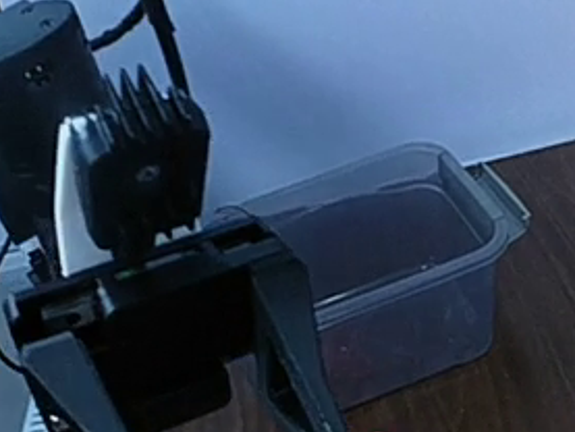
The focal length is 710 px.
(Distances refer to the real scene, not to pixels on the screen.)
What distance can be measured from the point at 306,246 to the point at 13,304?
17.22 inches

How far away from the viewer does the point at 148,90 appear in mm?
184

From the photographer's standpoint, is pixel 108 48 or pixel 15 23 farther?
pixel 108 48

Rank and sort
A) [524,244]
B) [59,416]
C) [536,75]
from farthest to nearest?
[536,75] > [524,244] > [59,416]

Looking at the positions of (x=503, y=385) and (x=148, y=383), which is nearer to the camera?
(x=148, y=383)

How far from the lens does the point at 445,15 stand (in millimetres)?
746

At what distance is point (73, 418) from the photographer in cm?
19.7

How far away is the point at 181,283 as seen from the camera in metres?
0.23

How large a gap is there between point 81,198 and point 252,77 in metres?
0.61

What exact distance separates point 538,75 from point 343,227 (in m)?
0.34

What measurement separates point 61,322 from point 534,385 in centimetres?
42.8

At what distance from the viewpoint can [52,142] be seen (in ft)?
0.86

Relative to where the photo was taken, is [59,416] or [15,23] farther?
[15,23]

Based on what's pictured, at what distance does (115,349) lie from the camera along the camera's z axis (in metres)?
0.23

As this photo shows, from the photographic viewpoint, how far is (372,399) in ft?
1.88

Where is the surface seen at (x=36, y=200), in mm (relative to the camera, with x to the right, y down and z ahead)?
(-106, -6, 286)

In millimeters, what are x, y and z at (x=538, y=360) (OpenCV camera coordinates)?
(209, 123, 558)

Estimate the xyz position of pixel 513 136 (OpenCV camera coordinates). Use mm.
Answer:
(280, -98, 839)

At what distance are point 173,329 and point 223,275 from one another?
0.087ft

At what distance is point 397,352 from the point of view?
54.0cm

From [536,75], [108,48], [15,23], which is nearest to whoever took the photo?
[15,23]

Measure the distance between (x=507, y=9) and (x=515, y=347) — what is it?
1.274ft

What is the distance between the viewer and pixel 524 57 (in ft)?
2.56
